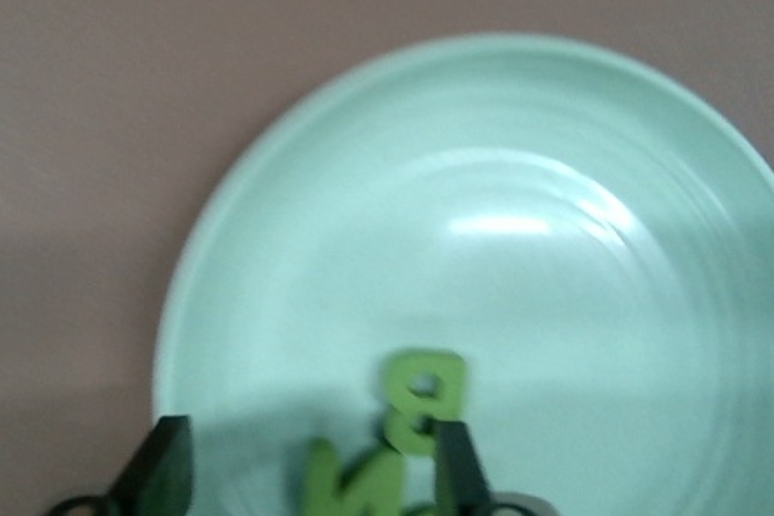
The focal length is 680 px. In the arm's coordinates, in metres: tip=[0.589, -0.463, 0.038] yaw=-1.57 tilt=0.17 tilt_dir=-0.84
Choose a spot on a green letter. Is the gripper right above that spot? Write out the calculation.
Green letter: pixel (336, 501)
Going straight down, the gripper lands at: (305, 432)
Error right in the picture: about 0.008 m
Error up in the picture: about -0.019 m
Picture right, in the arm's axes = (cos(yaw), sin(yaw)) = (cos(-1.57), sin(-1.57)) = (0.001, -1.000)
Picture up, in the arm's axes = (-sin(yaw), cos(yaw)) = (1.000, 0.001)
Move = error right * picture right + error up * picture up = 0.008 * (0.001, -1.000) + (-0.019) * (1.000, 0.001) = (-0.019, -0.008) m
New position = tip + move = (0.589, -0.463) + (-0.019, -0.008) = (0.570, -0.471) m
Distance to move = sqrt((-0.019)^2 + (-0.008)^2) = 0.021 m
Lined up (within 0.02 m)? 0.021 >= 0.02, so no
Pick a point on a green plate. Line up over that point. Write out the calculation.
Green plate: pixel (515, 202)
Going straight down, the gripper lands at: (305, 432)
Error right in the picture: about 0.064 m
Error up in the picture: about 0.065 m
Picture right, in the arm's axes = (cos(yaw), sin(yaw)) = (cos(-1.57), sin(-1.57)) = (0.001, -1.000)
Picture up, in the arm's axes = (-sin(yaw), cos(yaw)) = (1.000, 0.001)
Move = error right * picture right + error up * picture up = 0.064 * (0.001, -1.000) + 0.065 * (1.000, 0.001) = (0.065, -0.064) m
New position = tip + move = (0.589, -0.463) + (0.065, -0.064) = (0.654, -0.527) m
Distance to move = sqrt(0.065^2 + (-0.064)^2) = 0.091 m
Already lined up (within 0.02 m)? 0.091 >= 0.02, so no
